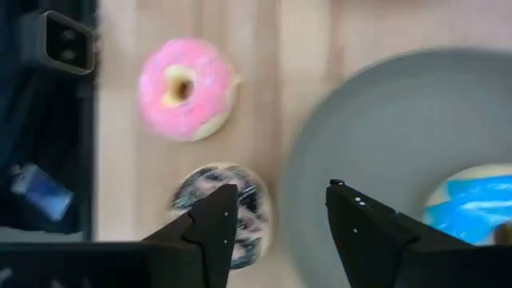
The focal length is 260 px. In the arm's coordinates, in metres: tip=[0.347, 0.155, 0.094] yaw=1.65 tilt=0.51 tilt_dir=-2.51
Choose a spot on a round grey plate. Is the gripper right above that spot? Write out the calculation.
Round grey plate: at (376, 127)
Going straight down, the gripper lands at: (305, 177)
Error right in the image ≈ 0.051 m
Error up in the image ≈ 0.037 m
Image right, in the arm's axes = (cos(yaw), sin(yaw)) = (cos(1.65), sin(1.65)) = (-0.079, 0.997)
Image up, in the arm's axes = (-sin(yaw), cos(yaw)) = (-0.997, -0.079)
Move = error right × image right + error up × image up = 0.051 × (-0.079, 0.997) + 0.037 × (-0.997, -0.079) = (-0.041, 0.048) m
Goal = tip + move = (0.347, 0.155) + (-0.041, 0.048) = (0.306, 0.203) m
Length of the move = √((-0.041)² + 0.048²) = 0.063 m
Lined up (within 0.02 m)? 0.063 ≥ 0.02, so no
